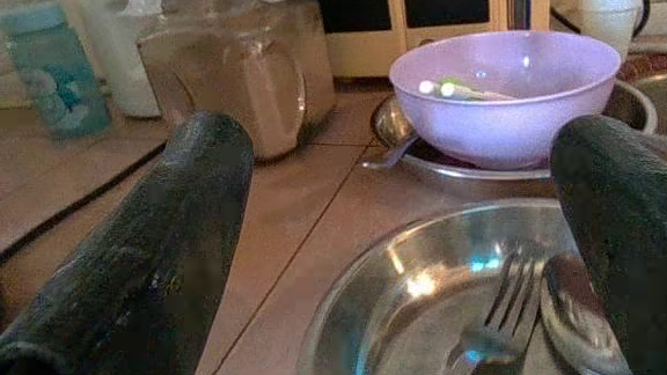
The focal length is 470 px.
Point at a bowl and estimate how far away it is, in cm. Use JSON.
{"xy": [558, 75], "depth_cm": 31.7}
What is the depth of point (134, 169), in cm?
37.0
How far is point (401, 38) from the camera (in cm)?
40.8
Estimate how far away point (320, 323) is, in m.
0.172
